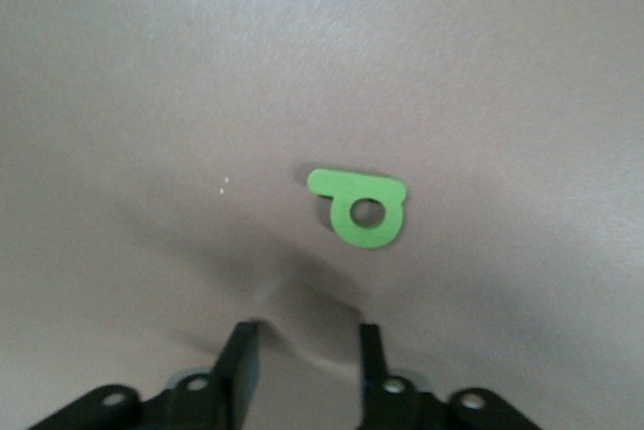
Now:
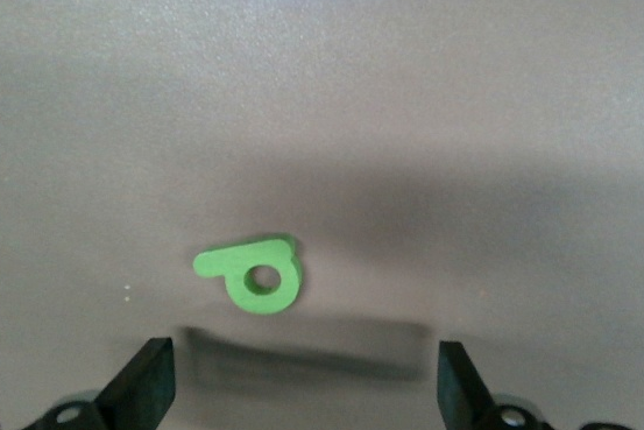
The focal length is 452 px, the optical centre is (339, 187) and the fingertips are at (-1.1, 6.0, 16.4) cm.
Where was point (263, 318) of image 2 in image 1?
[355, 250]
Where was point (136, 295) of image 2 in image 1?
[233, 190]
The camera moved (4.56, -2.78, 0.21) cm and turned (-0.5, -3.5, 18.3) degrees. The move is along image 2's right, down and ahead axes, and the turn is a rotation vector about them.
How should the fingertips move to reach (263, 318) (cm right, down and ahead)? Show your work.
Same point in image 1: (355, 250)
Lens distortion: small
Without the rotation = (355, 250) rotated by (0.5, 3.5, -18.3) degrees = (401, 234)
Parallax in x = 401 - 263 = 138 px
Pixels from centre = 401 - 339 = 62 px
Depth = (focal length * move right - pixels from centre * move ahead) / parallax = (452 * 4.56 - 62 * 0.21) / 138 = (2061.12 - 13.02) / 138 = 2048.1 / 138 = 14.8 cm
Right of the camera = (x - centre x) * depth / focal length = (263 - 339) * 14.8 / 452 = -2.5 cm
Down from the camera = (y - centre y) * depth / focal length = (318 - 187) * 14.8 / 452 = 4.3 cm
From the fingertips = (right, down, depth) - fingertips = (-2.5, 4.3, 14.8) - (-1.1, 6.0, 16.4) = (-1.4, -1.7, -1.6) cm
Is that point where the fingertips would close? maybe
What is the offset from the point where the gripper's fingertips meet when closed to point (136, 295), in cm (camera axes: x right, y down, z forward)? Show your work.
Same point in image 1: (233, 190)
Lens distortion: small
Without the rotation = (233, 190) rotated by (0.5, 3.5, -18.3) degrees = (267, 214)
Parallax in x = 267 - 136 = 131 px
Pixels from centre = 267 - 339 = -72 px
Depth = (focal length * move right - pixels from centre * move ahead) / parallax = (452 * 4.56 - (-72) * 0.21) / 131 = (2061.12 - (-15.12)) / 131 = 2076.24 / 131 = 15.8 cm
Right of the camera = (x - centre x) * depth / focal length = (136 - 339) * 15.8 / 452 = -7.1 cm
Down from the camera = (y - centre y) * depth / focal length = (295 - 187) * 15.8 / 452 = 3.8 cm
From the fingertips = (right, down, depth) - fingertips = (-7.1, 3.8, 15.8) - (-1.1, 6.0, 16.4) = (-6.0, -2.2, -0.6) cm
Is that point where the fingertips would close? no
